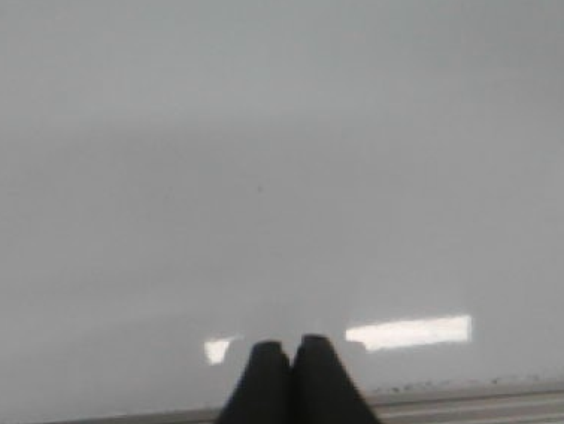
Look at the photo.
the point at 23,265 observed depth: 24.4cm
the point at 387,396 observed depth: 23.6cm
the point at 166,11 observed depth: 24.0cm
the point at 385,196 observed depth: 24.1cm
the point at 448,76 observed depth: 23.9cm
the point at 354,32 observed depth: 23.9cm
